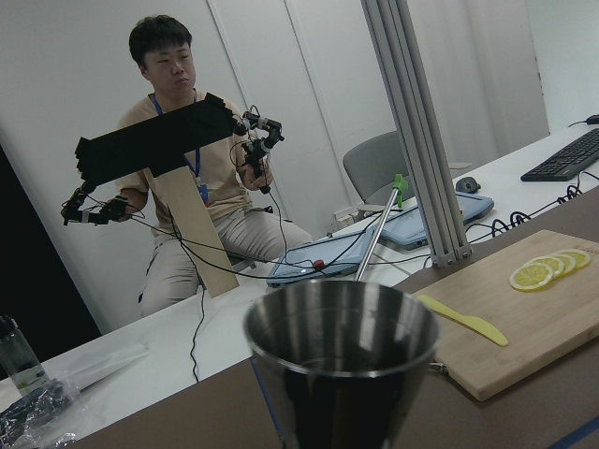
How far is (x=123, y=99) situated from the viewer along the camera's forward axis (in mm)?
2323

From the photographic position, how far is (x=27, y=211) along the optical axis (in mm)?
2173

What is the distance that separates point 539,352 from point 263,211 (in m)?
1.294

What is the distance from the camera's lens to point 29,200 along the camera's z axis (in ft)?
7.158

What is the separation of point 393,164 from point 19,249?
1943mm

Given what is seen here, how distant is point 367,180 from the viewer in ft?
7.152

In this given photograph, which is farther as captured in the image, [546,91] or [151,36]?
[546,91]

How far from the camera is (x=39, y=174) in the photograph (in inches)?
88.71

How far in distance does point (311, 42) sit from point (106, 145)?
5.836ft

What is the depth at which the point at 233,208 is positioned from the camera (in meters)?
1.736

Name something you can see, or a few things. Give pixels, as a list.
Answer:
- steel jigger [341,360]

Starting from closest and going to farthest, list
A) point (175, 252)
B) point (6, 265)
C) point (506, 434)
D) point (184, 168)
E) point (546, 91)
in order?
point (506, 434), point (184, 168), point (175, 252), point (6, 265), point (546, 91)

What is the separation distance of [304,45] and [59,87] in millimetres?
1355

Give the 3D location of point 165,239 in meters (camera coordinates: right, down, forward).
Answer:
(-0.521, 0.050, 1.682)

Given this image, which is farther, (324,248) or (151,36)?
(151,36)

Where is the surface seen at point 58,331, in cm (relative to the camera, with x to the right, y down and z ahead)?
(-127.8, 55.5, 229.8)

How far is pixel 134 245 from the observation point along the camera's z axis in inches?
96.96

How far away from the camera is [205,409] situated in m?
0.633
